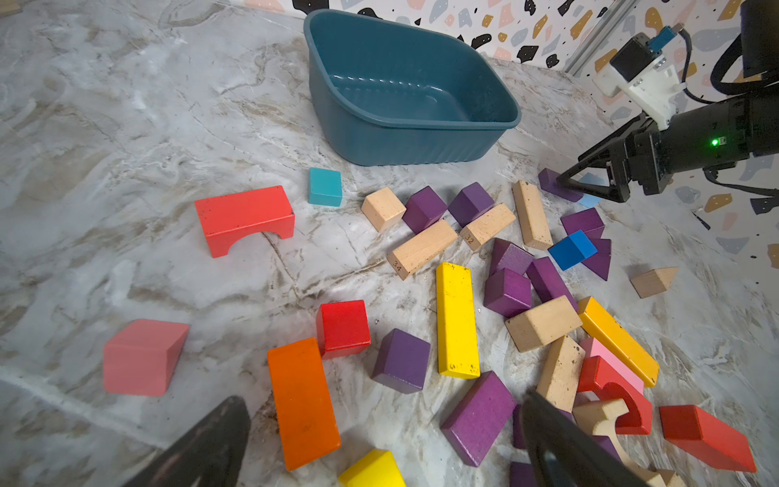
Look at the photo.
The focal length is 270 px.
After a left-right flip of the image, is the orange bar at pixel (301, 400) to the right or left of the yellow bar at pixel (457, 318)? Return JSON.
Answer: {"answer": "right"}
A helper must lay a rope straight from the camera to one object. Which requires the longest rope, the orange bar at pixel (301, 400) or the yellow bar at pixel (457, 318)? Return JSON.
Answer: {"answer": "the yellow bar"}
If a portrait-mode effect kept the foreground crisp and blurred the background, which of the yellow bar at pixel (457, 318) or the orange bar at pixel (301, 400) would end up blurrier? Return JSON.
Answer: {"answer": "the yellow bar"}
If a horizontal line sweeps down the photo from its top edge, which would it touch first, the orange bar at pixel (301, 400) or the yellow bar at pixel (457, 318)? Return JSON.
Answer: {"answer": "the yellow bar"}
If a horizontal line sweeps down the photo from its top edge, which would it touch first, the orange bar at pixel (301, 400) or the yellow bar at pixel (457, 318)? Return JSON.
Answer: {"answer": "the yellow bar"}
